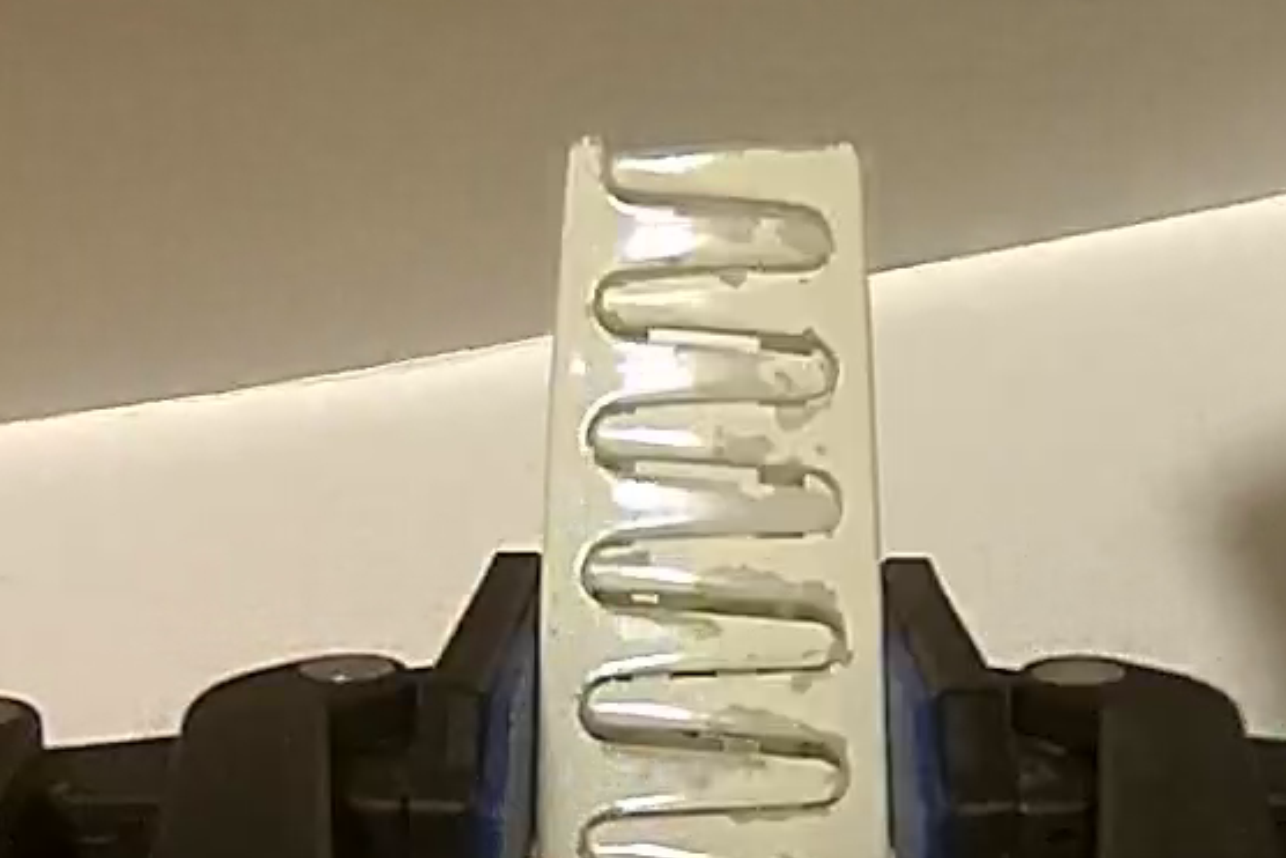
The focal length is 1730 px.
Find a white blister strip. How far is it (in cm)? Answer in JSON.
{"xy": [708, 780], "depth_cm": 12.5}
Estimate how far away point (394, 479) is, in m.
0.28
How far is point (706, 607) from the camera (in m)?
0.13
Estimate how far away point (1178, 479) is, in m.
0.30
